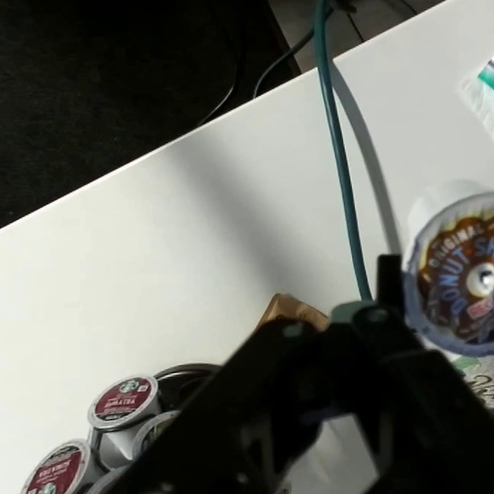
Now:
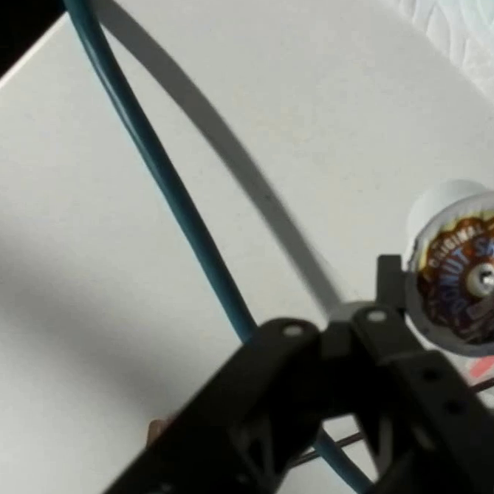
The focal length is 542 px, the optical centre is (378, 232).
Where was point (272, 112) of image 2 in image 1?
[396, 141]
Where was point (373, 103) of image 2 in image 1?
[447, 149]
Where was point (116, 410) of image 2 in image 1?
[255, 285]
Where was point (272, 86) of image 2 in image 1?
[400, 128]
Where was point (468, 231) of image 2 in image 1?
moved
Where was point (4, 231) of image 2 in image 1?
[237, 167]
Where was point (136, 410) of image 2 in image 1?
[266, 288]
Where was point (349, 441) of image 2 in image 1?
hidden
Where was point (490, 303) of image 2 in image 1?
moved
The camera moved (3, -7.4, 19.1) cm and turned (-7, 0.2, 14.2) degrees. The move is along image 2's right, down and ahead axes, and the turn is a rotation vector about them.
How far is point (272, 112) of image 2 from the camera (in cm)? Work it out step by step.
In image 1: (396, 141)
Lens distortion: small
Corrected for the turn = (396, 141) rotated by (7, -0.2, -14.2) degrees = (363, 70)
Shift in x = 363 - 272 = 91 px
Pixels from centre = 363 - 378 = -15 px
Depth = (focal length · move right - pixels from centre · move ahead) / shift = (542 · 3 - (-15) · 19.1) / 91 = (1626 - (-286.5)) / 91 = 1912.5 / 91 = 21.0 cm
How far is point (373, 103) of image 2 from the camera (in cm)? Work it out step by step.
In image 1: (447, 149)
Lens distortion: small
Corrected for the turn = (447, 149) rotated by (7, -0.2, -14.2) degrees = (416, 66)
Shift in x = 416 - 373 = 43 px
Pixels from centre = 416 - 378 = 38 px
Depth = (focal length · move right - pixels from centre · move ahead) / shift = (542 · 3 - 38 · 19.1) / 43 = (1626 - 725.8) / 43 = 900.2 / 43 = 20.9 cm
